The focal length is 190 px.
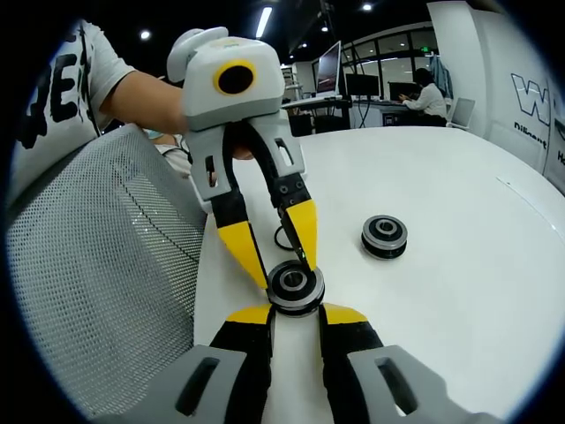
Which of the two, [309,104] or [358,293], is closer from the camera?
[358,293]

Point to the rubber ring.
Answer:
[297,308]

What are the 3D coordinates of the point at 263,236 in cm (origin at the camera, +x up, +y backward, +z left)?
(-2.1, -19.9, 2.9)

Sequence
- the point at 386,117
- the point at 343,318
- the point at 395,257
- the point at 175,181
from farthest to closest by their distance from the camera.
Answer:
the point at 386,117 > the point at 175,181 > the point at 395,257 > the point at 343,318

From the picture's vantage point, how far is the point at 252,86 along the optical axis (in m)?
0.10

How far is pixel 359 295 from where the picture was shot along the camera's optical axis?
124mm

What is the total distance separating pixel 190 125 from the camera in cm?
11.5

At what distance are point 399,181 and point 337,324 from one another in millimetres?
250

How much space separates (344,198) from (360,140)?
302mm

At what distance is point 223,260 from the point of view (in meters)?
0.18

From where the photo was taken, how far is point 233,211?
0.394ft

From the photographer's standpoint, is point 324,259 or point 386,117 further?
point 386,117

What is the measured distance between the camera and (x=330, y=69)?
0.60 metres

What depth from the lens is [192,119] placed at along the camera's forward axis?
108 millimetres

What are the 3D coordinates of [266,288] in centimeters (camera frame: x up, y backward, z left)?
(-5.0, -12.4, 1.7)

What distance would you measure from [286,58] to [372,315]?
5903 millimetres

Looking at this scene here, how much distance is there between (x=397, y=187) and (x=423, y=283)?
162 mm

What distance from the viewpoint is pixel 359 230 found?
7.14 inches
